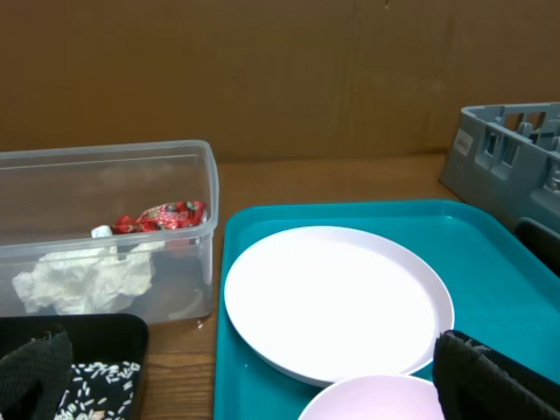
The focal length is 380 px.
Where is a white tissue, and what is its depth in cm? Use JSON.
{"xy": [81, 281], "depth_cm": 27.9}
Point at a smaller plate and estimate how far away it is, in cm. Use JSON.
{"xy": [340, 305], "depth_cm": 32.9}
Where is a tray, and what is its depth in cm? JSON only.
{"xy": [522, 313], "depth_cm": 32.2}
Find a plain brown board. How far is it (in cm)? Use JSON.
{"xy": [285, 79], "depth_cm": 55.8}
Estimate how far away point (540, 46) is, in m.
0.553
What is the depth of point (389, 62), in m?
0.552
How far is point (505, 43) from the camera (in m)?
0.549
